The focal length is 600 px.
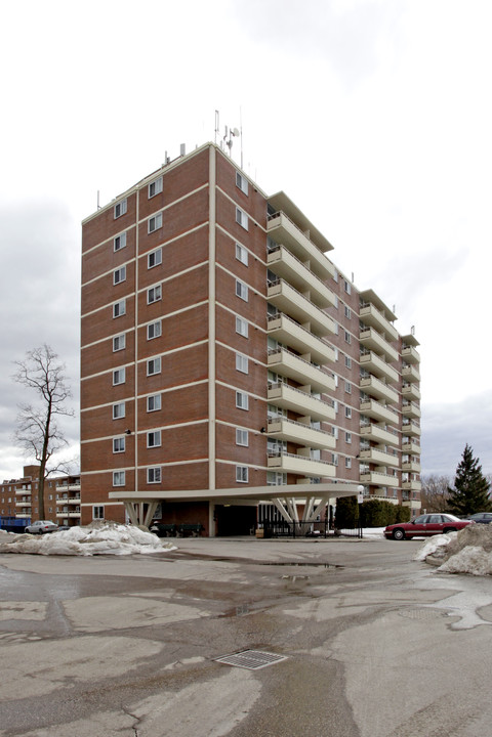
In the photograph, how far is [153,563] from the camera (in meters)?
17.9

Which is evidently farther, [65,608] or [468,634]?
[65,608]

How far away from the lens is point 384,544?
26812mm

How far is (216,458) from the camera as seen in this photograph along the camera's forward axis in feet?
113

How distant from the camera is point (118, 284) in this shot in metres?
43.2

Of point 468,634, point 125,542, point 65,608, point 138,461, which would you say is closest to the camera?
point 468,634

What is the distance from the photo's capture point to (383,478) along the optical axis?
207ft

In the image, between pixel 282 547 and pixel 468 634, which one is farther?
pixel 282 547

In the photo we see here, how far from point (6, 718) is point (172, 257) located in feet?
116

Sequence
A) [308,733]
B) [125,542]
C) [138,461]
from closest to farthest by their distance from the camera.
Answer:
[308,733] → [125,542] → [138,461]

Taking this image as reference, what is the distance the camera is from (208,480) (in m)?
33.8

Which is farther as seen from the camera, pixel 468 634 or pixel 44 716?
pixel 468 634

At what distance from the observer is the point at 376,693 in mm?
5496

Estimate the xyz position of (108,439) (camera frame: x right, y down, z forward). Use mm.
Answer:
(-9480, 4899, 41469)

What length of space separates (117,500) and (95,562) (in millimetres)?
20325

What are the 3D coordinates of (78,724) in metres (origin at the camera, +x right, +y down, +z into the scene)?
(-1.36, 2.89, 4.89)

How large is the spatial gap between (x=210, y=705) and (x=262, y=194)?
4169cm

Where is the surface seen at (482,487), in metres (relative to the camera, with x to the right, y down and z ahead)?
(30.78, 15.56, 78.56)

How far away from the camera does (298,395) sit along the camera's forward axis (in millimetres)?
42781

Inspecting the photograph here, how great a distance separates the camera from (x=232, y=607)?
10.3 metres

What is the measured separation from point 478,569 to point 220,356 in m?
23.9

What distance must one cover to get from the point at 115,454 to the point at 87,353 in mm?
8776

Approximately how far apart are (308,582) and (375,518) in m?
39.7
